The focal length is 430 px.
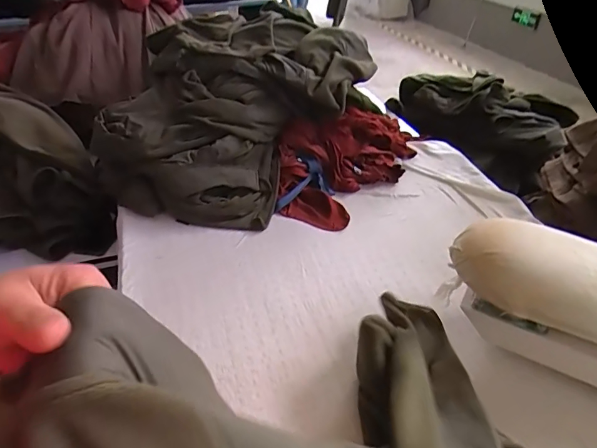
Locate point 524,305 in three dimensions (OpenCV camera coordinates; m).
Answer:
(0.306, 0.111, 0.577)

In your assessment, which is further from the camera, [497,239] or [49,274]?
[497,239]

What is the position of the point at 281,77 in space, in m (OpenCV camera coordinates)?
(-0.039, -0.349, 1.013)

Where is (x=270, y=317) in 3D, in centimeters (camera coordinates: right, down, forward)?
(-5.0, 16.3, 74.3)

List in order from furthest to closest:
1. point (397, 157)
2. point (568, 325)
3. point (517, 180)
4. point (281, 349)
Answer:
point (517, 180) → point (397, 157) → point (281, 349) → point (568, 325)

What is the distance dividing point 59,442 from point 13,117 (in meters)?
1.257

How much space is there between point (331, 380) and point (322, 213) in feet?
1.381

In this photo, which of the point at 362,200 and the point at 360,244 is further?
the point at 362,200

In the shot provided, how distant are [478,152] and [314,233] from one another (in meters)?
0.850

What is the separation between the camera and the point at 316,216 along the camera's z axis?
96.6 cm

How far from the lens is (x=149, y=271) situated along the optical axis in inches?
32.42

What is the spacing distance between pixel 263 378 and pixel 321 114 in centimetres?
67.0

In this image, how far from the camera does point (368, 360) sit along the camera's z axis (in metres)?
0.600

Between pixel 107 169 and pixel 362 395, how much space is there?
0.785 metres

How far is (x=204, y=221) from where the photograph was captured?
37.14 inches

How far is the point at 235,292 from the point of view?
0.781m

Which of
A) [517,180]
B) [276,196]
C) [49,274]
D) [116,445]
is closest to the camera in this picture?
[116,445]

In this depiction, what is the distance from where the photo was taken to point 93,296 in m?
0.241

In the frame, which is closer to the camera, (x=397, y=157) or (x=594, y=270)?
(x=594, y=270)

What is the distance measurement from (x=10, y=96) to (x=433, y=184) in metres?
1.222

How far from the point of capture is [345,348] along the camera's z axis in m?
0.687

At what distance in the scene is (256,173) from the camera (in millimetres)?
1016

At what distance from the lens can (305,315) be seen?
29.48 inches
